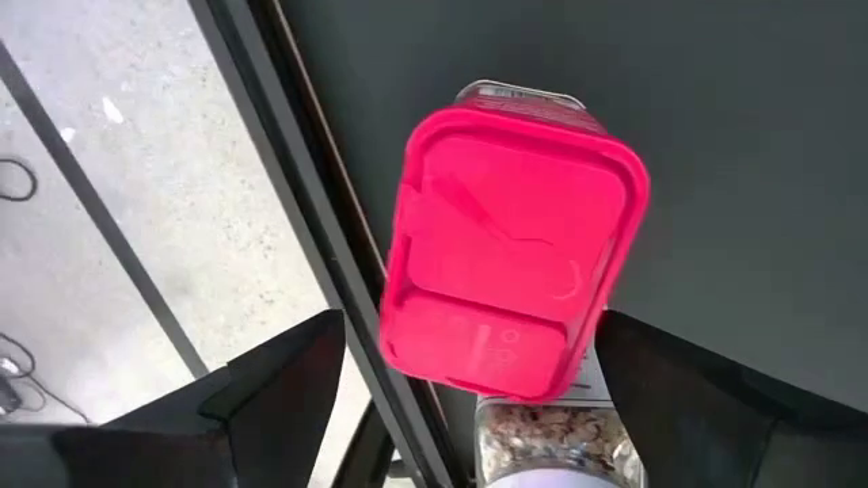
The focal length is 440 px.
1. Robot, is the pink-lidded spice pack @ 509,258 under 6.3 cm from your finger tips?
Yes
